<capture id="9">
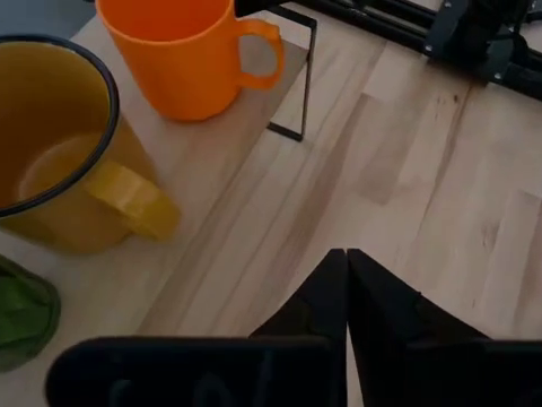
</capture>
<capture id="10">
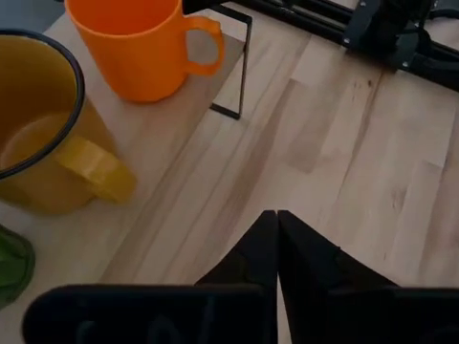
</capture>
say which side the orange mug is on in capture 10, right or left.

Left.

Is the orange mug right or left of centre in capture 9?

Left.

